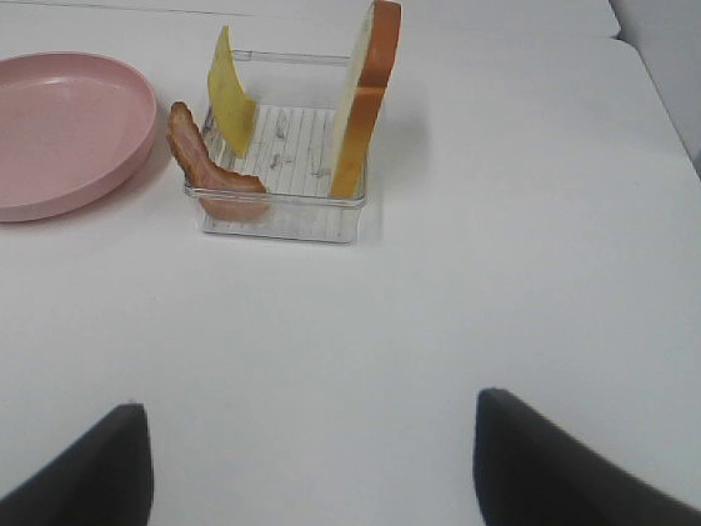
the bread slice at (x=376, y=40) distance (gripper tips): 34.9 cm
